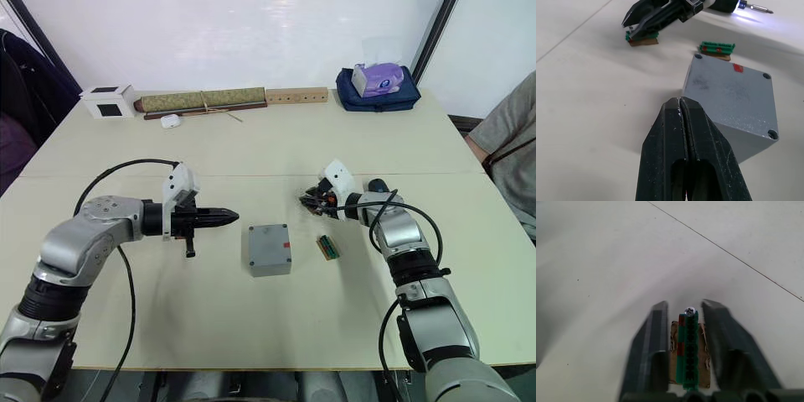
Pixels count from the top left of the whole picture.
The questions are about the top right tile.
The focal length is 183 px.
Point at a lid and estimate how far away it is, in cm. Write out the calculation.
Pixel: (731, 82)
Opposite edges: (685, 82), (774, 109)
Apparent size = √((774 − 685)² + (109 − 82)²) = 93 px
Real size ≈ 7.0 cm
Distance = focal length × real size ÷ apparent size = 183 × 7.0 ÷ 93 = 13.8 cm
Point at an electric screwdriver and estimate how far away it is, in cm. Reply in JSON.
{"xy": [731, 2], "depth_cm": 30.3}
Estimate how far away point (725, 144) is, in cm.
6.3
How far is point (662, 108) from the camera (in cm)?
8.0
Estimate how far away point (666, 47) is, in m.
0.236
